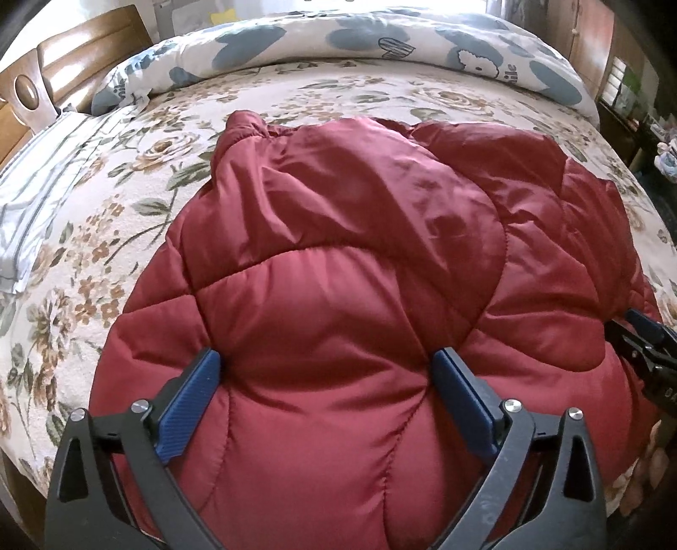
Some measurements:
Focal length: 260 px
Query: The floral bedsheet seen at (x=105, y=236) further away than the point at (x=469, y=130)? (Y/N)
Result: Y
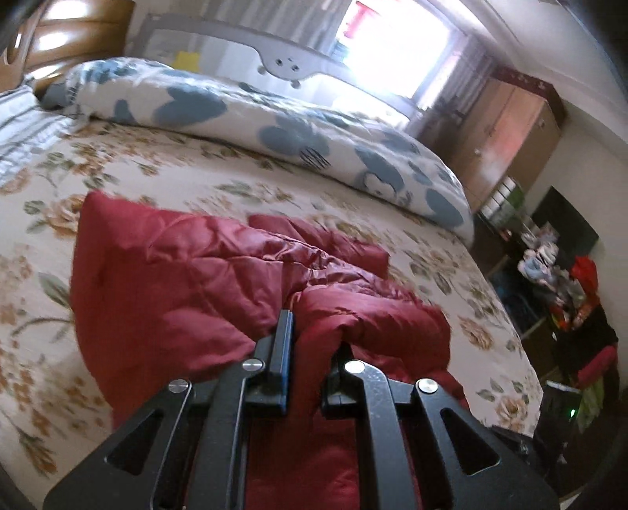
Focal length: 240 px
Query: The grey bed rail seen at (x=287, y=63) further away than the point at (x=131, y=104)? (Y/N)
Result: Y
